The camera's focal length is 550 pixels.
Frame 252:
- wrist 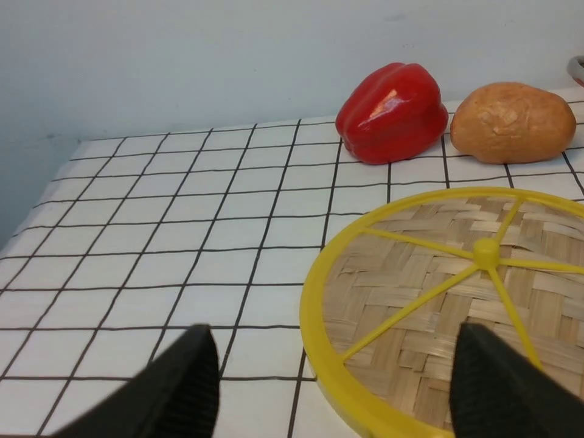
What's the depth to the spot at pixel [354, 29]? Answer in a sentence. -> The camera is 20.1 in from the spot at pixel [354, 29].
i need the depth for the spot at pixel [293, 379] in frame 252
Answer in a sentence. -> I'd say 12.1 in.
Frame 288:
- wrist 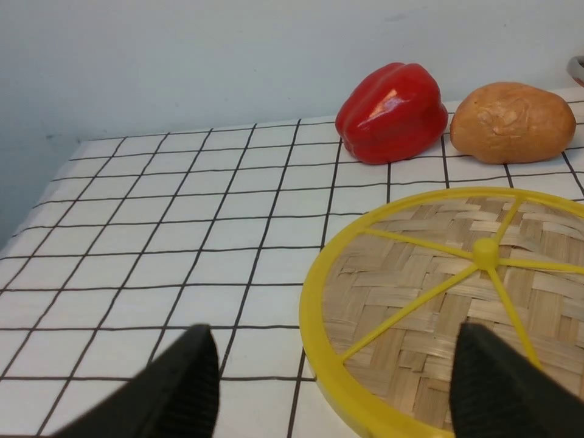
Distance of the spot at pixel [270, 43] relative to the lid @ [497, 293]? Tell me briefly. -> Close to 13.5 in.
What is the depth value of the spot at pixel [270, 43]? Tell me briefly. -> 20.6 in or so.
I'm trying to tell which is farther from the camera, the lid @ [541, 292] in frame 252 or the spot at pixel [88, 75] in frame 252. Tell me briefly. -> Probably the spot at pixel [88, 75] in frame 252.
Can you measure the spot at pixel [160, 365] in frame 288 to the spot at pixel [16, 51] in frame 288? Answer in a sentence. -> The distance is about 21.4 in.
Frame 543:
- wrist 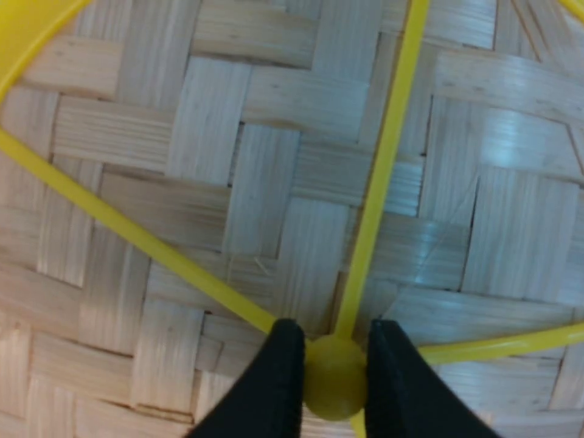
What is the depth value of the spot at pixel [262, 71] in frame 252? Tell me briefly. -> Somewhere near 21.3 in.
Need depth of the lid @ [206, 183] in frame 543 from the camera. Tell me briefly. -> Around 4.9 in.
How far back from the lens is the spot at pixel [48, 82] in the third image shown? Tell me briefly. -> Estimated at 5.1 in.
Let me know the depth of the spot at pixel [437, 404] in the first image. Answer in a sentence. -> That's 9.5 in.
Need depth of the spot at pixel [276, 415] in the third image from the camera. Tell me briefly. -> 3.1 in from the camera.
